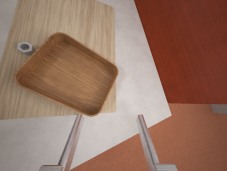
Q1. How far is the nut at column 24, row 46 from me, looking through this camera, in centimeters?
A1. 19.4 cm, roughly.

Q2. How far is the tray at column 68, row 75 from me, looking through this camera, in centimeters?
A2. 21.8 cm, roughly.

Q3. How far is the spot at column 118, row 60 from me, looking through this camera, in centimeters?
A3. 28.7 cm, roughly.

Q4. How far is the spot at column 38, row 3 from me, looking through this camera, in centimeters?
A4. 23.0 cm, roughly.

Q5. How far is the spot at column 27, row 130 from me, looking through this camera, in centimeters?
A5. 17.4 cm, roughly.

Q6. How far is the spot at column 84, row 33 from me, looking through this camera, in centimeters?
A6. 26.0 cm, roughly.

